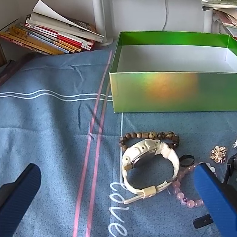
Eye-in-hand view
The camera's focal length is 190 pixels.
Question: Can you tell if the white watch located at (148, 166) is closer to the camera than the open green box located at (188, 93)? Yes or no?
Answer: Yes

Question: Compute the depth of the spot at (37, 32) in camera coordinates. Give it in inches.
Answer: Approximately 18.0 inches

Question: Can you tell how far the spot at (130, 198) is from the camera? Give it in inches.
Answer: Approximately 7.5 inches

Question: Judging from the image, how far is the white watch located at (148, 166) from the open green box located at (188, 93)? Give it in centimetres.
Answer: Approximately 12.2 centimetres

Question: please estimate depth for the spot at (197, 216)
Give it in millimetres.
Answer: Approximately 163 millimetres

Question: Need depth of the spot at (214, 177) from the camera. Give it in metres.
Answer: Approximately 0.088 metres

